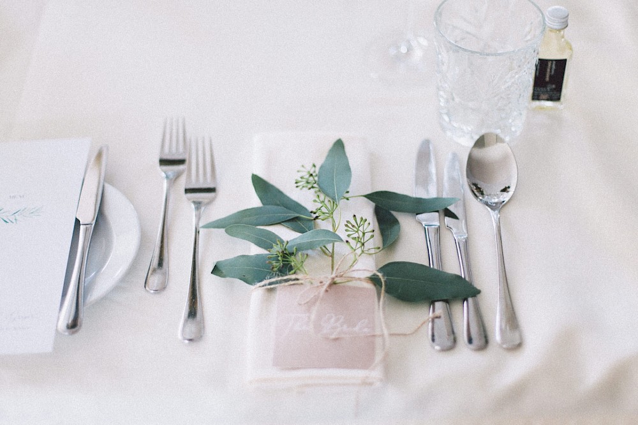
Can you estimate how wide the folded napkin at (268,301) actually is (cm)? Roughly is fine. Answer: 10 cm
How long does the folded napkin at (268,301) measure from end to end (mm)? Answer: 204 mm
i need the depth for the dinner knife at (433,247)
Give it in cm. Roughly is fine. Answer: 75 cm
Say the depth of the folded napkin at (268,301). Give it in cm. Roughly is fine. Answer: 70 cm
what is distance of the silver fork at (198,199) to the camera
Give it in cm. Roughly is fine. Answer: 81 cm
